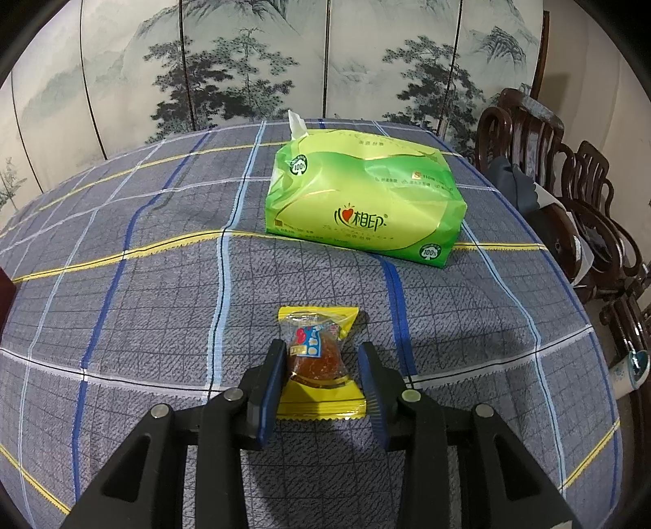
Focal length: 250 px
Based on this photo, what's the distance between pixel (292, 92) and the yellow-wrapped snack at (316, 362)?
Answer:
94.3 centimetres
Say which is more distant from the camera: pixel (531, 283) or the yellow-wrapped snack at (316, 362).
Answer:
pixel (531, 283)
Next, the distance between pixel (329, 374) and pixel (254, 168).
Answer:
24.3 centimetres
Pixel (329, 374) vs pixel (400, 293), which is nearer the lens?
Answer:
pixel (329, 374)
